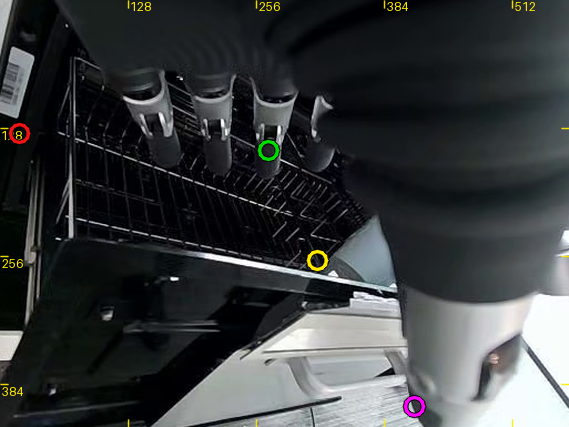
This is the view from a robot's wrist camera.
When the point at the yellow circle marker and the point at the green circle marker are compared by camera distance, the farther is the point at the yellow circle marker.
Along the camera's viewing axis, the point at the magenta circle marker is 96 millimeters out.
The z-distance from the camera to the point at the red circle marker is 283 millimeters.
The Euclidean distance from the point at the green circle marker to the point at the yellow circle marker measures 404 millimeters.
